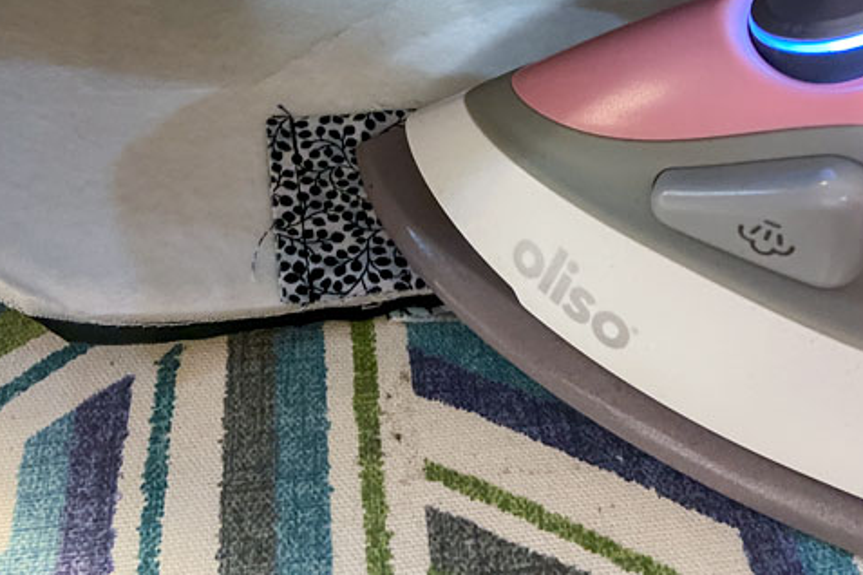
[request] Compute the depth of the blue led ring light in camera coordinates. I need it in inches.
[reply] 7.7
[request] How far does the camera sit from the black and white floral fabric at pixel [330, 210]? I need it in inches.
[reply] 10.2
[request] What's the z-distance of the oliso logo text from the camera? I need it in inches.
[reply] 8.8
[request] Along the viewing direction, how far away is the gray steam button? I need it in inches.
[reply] 8.0
